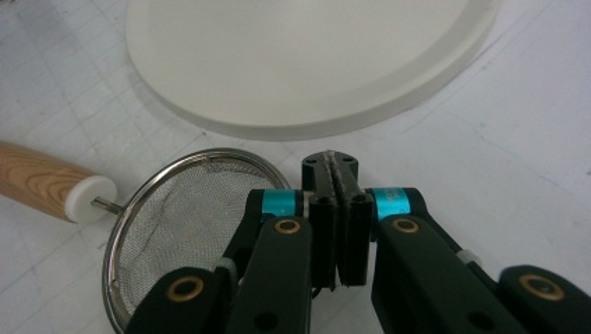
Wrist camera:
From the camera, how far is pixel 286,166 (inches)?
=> I'd say 5 in.
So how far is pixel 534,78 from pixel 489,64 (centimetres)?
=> It comes to 2 cm.
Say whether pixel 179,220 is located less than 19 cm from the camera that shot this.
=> yes
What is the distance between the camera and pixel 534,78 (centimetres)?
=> Roughly 12 cm.
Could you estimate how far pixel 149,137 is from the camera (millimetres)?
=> Depth: 149 mm.
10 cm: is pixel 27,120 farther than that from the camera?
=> yes
